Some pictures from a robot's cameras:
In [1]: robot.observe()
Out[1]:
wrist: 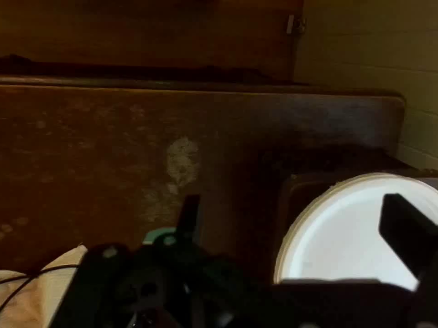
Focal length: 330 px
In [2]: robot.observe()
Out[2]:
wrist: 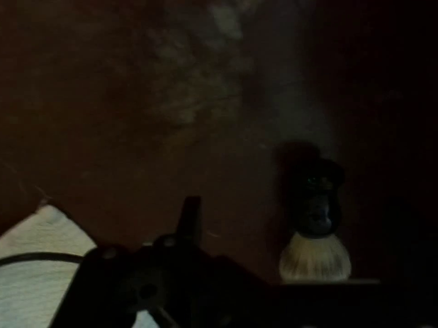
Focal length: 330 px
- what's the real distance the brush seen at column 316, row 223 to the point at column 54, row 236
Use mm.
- 185 millimeters.
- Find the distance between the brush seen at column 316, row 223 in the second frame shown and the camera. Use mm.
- 248 millimeters.
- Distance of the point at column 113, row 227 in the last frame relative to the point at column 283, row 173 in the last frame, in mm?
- 130 millimeters.
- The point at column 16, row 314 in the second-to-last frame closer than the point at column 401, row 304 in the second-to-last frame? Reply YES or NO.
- NO.
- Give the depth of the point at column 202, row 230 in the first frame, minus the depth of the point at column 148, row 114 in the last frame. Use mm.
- 338 millimeters.
